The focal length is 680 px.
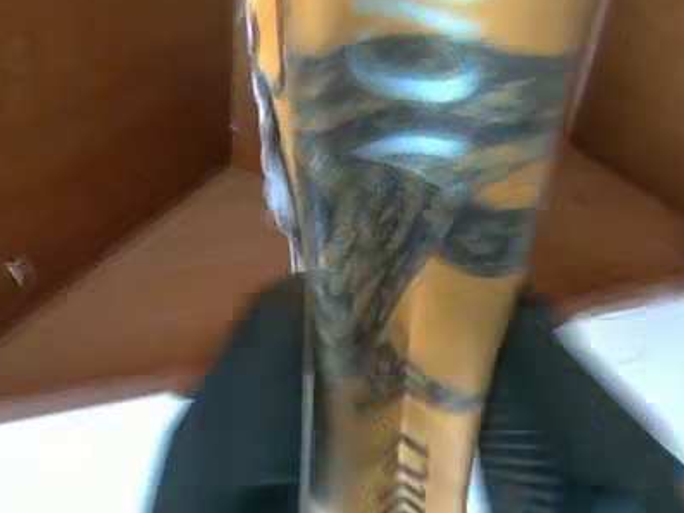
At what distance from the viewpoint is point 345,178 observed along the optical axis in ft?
0.210

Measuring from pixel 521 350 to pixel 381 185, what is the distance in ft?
0.079

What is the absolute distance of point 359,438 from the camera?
7.7 cm

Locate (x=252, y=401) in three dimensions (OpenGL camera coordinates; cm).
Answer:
(-0.9, -1.4, -6.7)

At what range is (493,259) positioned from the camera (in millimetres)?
66

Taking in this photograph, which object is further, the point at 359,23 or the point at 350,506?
the point at 350,506

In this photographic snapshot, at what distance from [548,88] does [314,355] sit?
3.6 centimetres

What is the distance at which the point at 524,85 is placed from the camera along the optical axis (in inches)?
2.38

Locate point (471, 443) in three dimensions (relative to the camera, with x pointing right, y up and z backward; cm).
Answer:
(1.4, -2.1, -7.6)

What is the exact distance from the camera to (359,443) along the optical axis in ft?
0.255

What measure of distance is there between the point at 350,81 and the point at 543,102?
0.057ft

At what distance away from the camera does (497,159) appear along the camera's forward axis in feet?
0.204

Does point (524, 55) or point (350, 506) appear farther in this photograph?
point (350, 506)

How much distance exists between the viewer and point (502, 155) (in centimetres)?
6.2

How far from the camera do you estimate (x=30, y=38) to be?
0.181 metres

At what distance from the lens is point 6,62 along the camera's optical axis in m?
0.176

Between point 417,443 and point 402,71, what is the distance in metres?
0.041

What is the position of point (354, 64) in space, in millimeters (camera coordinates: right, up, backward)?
(1, 17, -61)

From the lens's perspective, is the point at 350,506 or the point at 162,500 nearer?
the point at 162,500
